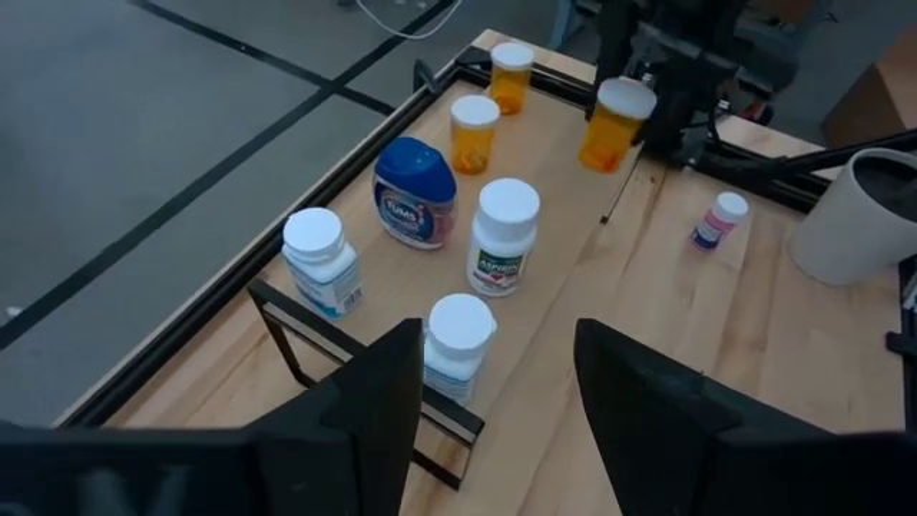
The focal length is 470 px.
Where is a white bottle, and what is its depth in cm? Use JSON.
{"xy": [505, 227], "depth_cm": 32.1}
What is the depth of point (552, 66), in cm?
85.7
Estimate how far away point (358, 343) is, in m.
0.320
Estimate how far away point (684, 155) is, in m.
0.713
